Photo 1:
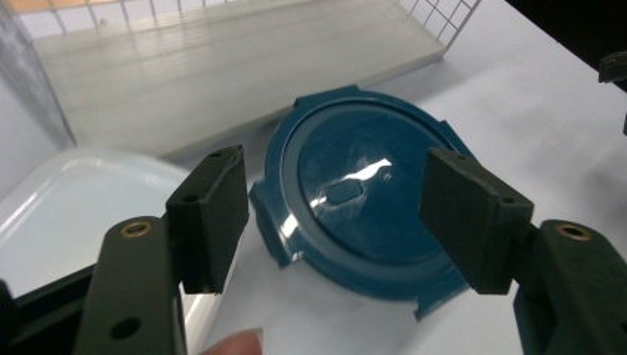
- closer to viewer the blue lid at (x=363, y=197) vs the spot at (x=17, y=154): blue lid at (x=363, y=197)
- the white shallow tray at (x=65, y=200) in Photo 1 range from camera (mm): 159
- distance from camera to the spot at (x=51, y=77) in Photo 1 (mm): 251
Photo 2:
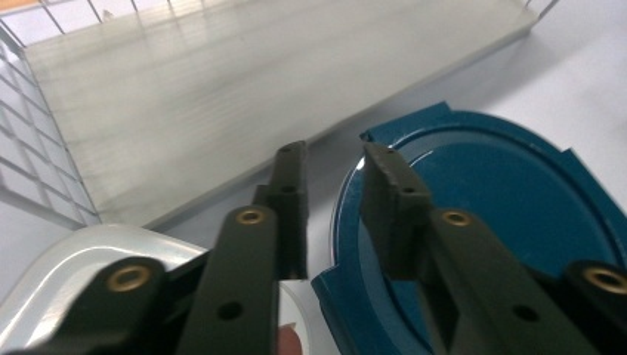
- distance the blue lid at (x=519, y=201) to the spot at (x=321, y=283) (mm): 105
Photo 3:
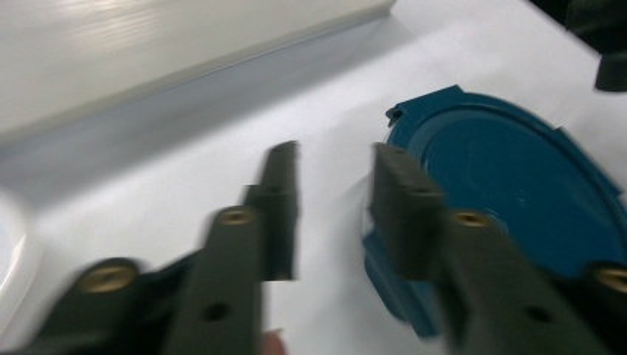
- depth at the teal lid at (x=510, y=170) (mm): 170
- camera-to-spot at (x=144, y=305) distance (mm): 61
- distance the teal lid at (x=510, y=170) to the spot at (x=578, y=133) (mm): 221
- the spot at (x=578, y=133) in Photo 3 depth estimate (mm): 318
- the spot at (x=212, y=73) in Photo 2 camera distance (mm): 226
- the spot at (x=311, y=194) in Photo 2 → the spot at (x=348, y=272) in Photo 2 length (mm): 90
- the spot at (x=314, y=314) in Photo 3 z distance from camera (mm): 177
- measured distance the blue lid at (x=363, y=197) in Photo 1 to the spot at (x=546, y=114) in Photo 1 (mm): 333
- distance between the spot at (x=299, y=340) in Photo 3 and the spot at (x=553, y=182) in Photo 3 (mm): 161
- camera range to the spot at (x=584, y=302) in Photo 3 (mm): 61
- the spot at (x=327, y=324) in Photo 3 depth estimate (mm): 176
